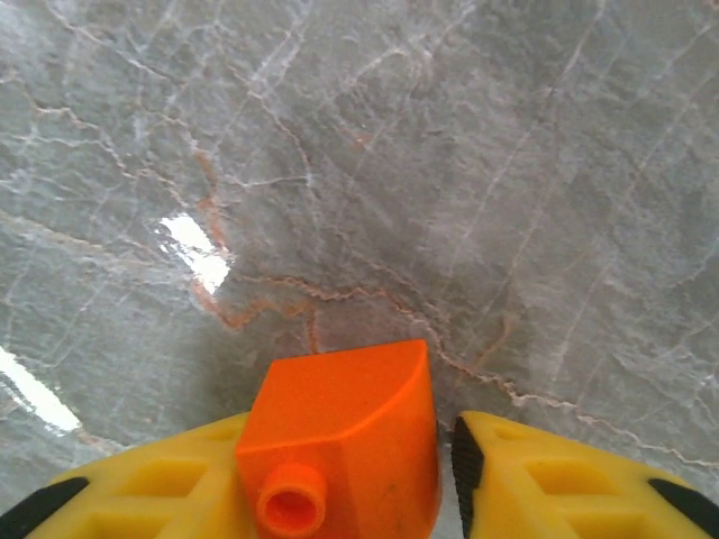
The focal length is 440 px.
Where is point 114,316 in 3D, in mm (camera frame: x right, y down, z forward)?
(-50, 10, 88)

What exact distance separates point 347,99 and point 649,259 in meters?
0.065

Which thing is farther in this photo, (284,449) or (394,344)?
(394,344)

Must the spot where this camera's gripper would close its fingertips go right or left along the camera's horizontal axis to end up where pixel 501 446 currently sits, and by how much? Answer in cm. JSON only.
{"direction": "right", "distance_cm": 2.3}

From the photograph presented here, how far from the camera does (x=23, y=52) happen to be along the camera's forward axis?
0.247 feet

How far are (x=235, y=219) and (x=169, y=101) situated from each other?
0.023m

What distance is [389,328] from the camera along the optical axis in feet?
0.289

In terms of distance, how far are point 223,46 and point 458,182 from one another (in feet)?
0.156

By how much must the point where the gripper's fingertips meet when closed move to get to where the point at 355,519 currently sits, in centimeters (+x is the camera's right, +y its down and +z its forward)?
(-0.2, 0.4, -2.6)

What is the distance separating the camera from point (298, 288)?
0.086 m

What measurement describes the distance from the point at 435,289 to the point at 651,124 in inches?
1.92

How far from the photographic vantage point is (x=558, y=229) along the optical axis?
3.26 inches

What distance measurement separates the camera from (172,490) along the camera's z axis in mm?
71

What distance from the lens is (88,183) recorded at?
81mm

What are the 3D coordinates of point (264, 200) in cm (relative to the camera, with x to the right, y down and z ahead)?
(-1.9, -1.2, 8.2)

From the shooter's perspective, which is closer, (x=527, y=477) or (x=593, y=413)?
(x=527, y=477)

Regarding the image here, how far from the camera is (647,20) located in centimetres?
7.4

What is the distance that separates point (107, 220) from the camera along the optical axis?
0.272ft

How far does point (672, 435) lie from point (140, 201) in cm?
12.0

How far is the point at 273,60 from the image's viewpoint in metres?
0.076

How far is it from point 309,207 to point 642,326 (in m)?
0.070

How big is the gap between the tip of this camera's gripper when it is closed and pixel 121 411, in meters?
0.053

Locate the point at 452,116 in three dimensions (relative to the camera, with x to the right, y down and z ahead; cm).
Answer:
(1.6, -2.7, 7.8)

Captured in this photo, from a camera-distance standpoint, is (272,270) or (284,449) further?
(272,270)
